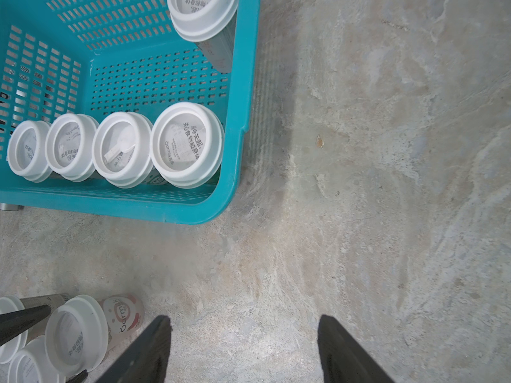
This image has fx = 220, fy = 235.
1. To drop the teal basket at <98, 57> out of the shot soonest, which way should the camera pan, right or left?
Right.
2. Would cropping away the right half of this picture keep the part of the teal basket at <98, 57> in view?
Yes.
